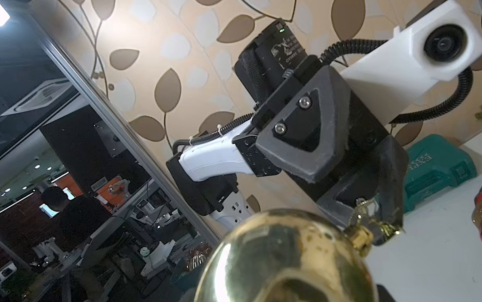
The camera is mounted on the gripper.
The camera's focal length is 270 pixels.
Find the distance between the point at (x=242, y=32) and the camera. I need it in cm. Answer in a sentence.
The depth of the point at (x=242, y=32) is 74.4 cm.
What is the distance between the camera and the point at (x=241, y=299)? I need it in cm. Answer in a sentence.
Seen from the camera, the point at (x=241, y=299) lies at a depth of 7.5 cm.
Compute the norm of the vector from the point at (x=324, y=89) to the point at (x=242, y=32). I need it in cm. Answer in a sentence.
The real-world distance between the point at (x=324, y=89) and the point at (x=242, y=32) is approximately 64.7 cm.
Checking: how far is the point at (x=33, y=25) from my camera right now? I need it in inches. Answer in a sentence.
The camera is separated from the point at (x=33, y=25) by 29.3 in.
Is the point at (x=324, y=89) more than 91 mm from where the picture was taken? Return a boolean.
true
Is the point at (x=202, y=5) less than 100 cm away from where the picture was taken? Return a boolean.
true
